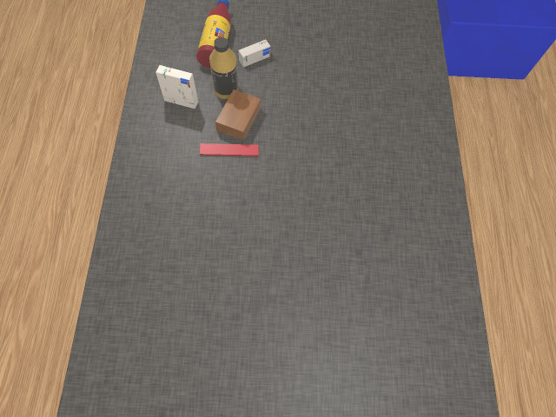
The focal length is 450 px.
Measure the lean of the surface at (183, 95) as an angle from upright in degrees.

About 0°.

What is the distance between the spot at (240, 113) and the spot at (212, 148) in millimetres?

About 101 mm.

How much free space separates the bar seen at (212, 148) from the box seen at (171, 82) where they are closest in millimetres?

About 100 mm.

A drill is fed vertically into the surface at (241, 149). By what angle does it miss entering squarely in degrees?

About 1°.

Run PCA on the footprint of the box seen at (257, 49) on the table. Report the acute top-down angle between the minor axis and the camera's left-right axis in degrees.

About 56°.

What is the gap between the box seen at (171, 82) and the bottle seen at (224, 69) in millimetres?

About 46 mm.

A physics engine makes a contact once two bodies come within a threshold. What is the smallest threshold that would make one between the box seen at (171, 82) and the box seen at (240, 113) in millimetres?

About 72 mm.

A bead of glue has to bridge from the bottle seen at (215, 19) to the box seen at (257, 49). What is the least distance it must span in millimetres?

About 35 mm.

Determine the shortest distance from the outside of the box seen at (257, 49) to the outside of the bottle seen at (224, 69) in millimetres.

About 50 mm.

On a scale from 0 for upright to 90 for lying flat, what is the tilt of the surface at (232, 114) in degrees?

About 90°.

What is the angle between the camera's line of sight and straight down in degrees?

About 24°.

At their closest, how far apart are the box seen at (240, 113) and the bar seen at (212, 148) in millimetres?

About 13 mm.

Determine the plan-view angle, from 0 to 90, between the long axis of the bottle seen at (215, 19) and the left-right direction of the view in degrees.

About 82°.

